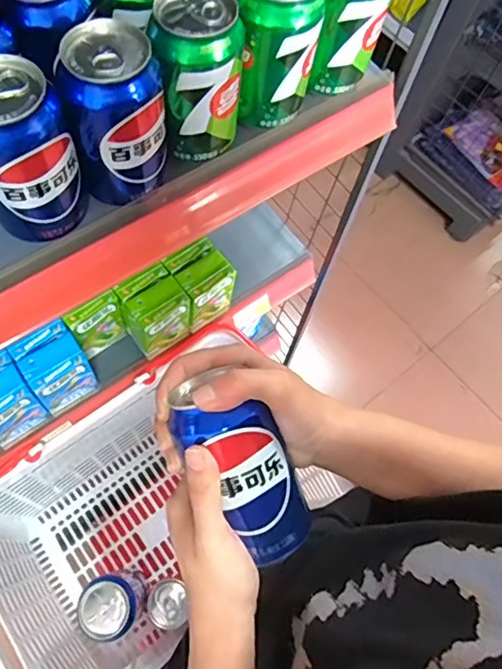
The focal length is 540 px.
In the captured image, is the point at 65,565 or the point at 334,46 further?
the point at 65,565

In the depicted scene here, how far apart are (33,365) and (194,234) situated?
221mm

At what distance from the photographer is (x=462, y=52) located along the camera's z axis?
127.8 cm

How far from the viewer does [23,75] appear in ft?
0.940

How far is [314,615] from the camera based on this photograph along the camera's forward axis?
1.069 feet

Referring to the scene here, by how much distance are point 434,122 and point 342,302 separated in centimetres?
57.4

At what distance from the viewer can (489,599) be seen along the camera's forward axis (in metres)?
0.251

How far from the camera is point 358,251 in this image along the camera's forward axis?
5.920 ft

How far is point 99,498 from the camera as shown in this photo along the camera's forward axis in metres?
0.842

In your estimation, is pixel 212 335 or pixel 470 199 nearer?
pixel 212 335

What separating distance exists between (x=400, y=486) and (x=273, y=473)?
0.311 feet

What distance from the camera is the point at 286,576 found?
35.8 centimetres

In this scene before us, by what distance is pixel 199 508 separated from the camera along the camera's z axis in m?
0.307

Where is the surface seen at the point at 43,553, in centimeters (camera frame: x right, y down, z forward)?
(-31.0, 32.4, 80.3)

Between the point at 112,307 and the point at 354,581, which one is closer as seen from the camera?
the point at 354,581

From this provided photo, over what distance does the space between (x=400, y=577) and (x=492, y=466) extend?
0.109m

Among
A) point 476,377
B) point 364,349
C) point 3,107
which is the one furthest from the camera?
point 476,377

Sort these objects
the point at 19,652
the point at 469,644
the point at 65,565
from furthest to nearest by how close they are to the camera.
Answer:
1. the point at 65,565
2. the point at 19,652
3. the point at 469,644

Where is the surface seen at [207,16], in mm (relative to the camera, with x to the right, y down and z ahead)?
(-27, -198, 322)

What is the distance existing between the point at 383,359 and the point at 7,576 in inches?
44.35

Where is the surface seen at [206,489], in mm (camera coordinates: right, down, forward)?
(-26, 87, 307)

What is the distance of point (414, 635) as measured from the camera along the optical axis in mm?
257

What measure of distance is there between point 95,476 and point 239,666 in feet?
1.885
